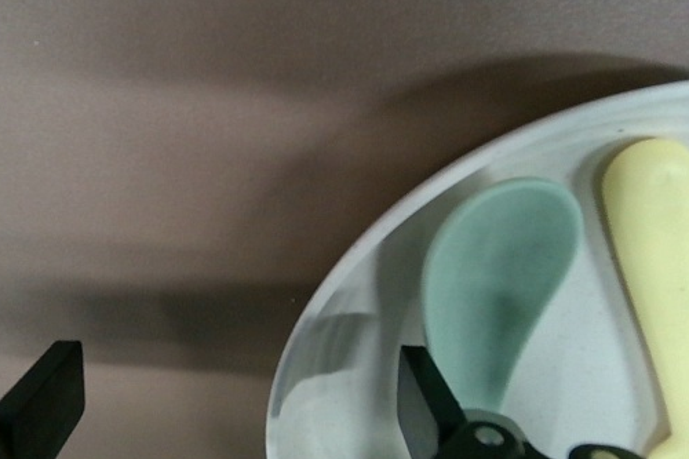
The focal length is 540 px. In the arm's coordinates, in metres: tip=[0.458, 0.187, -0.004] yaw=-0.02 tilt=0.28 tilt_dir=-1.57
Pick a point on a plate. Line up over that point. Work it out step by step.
Plate: at (582, 385)
Where the gripper would land: (242, 376)
Offset right in the image ≈ 0.106 m
Offset up in the image ≈ -0.006 m
Image right, in the arm's axes = (cos(yaw), sin(yaw)) = (cos(-0.02), sin(-0.02)) = (1.000, -0.020)
Image up, in the arm's axes = (-sin(yaw), cos(yaw)) = (0.020, 1.000)
Move = offset right × image right + offset up × image up = 0.106 × (1.000, -0.020) + (-0.006) × (0.020, 1.000) = (0.106, -0.008) m
Goal = tip + move = (0.458, 0.187) + (0.106, -0.008) = (0.564, 0.179) m
Distance to move = √(0.106² + (-0.008)²) = 0.106 m
Already lined up (within 0.02 m)? 0.106 ≥ 0.02, so no
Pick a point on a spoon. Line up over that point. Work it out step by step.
Spoon: at (499, 257)
Where the gripper would land: (242, 376)
Offset right in the image ≈ 0.068 m
Offset up in the image ≈ 0.047 m
Image right, in the arm's axes = (cos(yaw), sin(yaw)) = (cos(-0.02), sin(-0.02)) = (1.000, -0.020)
Image up, in the arm's axes = (-sin(yaw), cos(yaw)) = (0.020, 1.000)
Move = offset right × image right + offset up × image up = 0.068 × (1.000, -0.020) + 0.047 × (0.020, 1.000) = (0.069, 0.046) m
Goal = tip + move = (0.458, 0.187) + (0.069, 0.046) = (0.527, 0.233) m
Distance to move = √(0.069² + 0.046²) = 0.083 m
Already lined up (within 0.02 m)? 0.083 ≥ 0.02, so no
